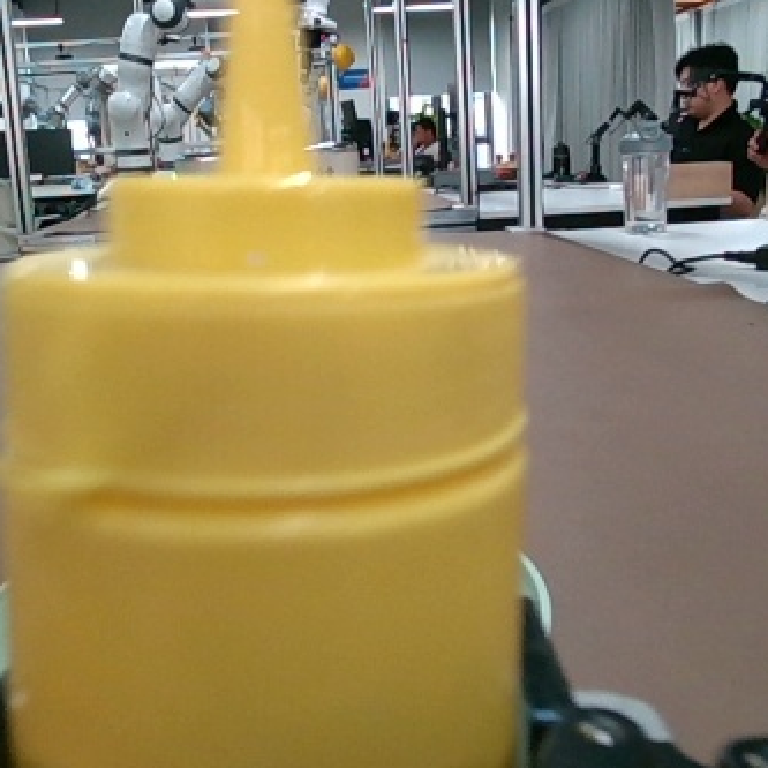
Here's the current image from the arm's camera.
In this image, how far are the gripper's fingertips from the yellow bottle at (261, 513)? About 3.5 in
